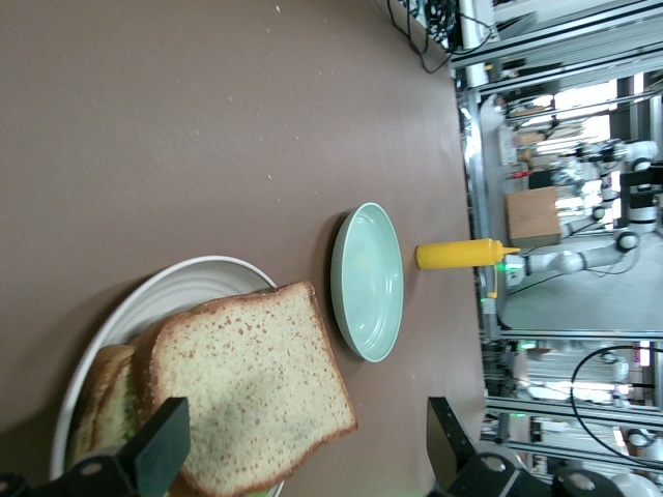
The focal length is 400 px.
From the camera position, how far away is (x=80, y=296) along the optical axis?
0.700 ft

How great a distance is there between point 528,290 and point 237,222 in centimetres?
267.3

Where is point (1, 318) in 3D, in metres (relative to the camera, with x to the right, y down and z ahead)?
(-0.152, 0.030, 0.182)

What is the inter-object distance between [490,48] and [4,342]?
55.24 inches

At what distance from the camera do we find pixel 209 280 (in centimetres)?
28.3

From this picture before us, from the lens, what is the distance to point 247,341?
0.243 meters

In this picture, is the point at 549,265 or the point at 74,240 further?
the point at 549,265

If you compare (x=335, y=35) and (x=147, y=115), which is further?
(x=335, y=35)

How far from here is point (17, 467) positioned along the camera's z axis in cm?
18.4

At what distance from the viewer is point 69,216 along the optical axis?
0.692 ft

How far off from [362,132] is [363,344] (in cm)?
29.8

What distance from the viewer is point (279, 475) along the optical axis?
0.740 feet

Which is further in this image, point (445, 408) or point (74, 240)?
point (74, 240)

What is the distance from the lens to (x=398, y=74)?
0.755 metres

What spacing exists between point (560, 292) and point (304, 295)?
8.693 feet

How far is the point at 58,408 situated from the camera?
201mm

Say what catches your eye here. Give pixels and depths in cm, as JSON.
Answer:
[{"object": "plate", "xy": [192, 278], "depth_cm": 26.7}, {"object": "top slice", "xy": [249, 388], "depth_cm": 23.1}]

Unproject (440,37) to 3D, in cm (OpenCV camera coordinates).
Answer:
(30.4, -61.8, 114.4)
